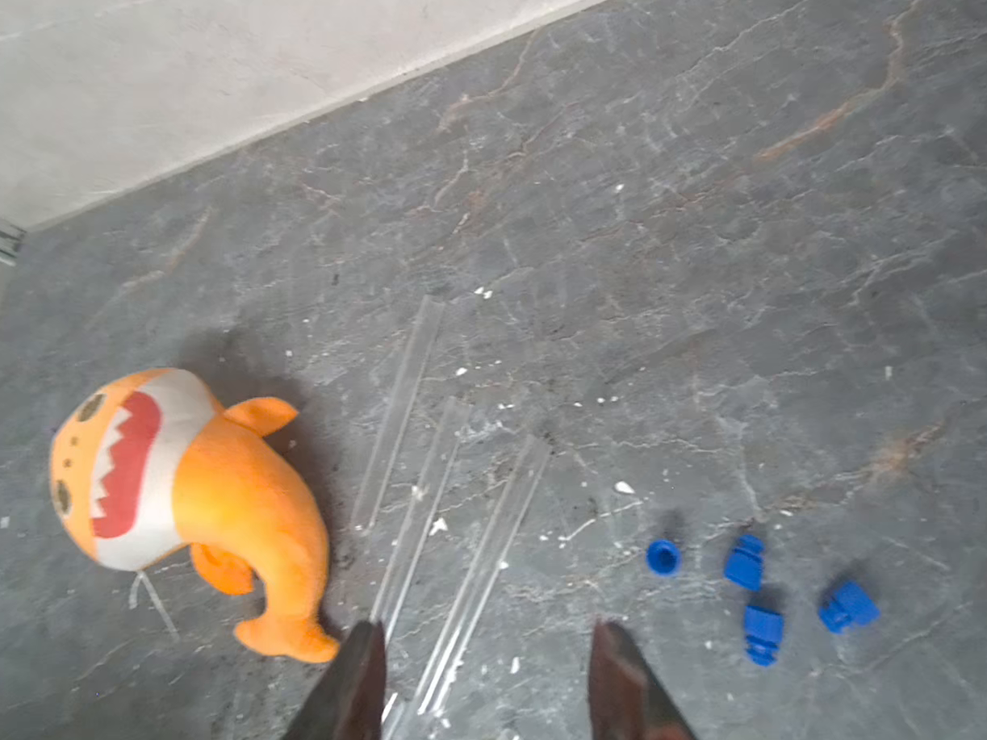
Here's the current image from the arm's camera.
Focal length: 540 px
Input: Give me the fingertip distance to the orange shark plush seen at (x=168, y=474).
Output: Distance from the claw tips to the orange shark plush seen at (x=168, y=474) is estimated at 29.5 cm.
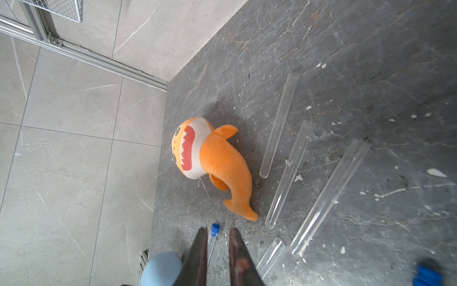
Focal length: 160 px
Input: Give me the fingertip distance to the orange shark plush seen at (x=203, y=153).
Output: Distance from the claw tips to the orange shark plush seen at (x=203, y=153) is estimated at 18.9 cm.
